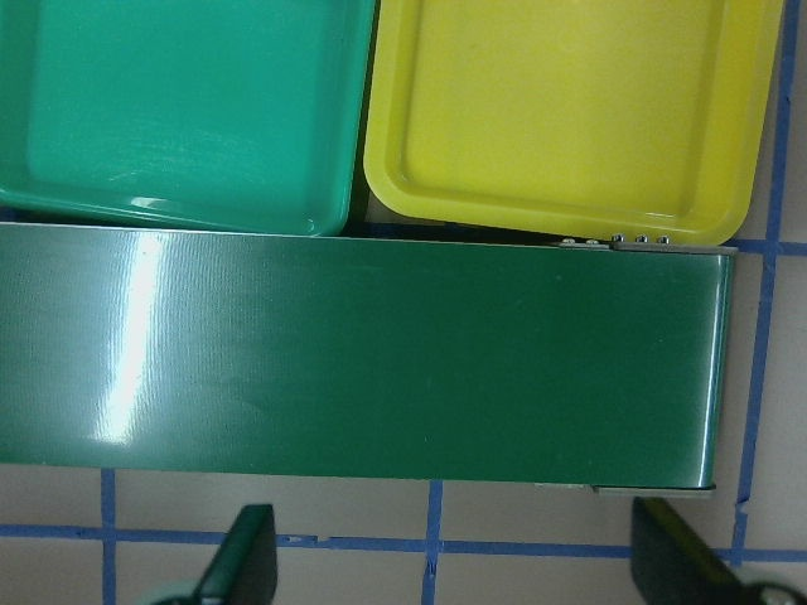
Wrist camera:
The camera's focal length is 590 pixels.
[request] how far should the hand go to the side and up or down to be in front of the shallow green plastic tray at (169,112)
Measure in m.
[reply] Left: 0.18m / up: 0.16m.
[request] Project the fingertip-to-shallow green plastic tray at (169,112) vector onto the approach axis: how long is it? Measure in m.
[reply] 0.27m.
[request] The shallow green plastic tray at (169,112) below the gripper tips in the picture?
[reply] No.
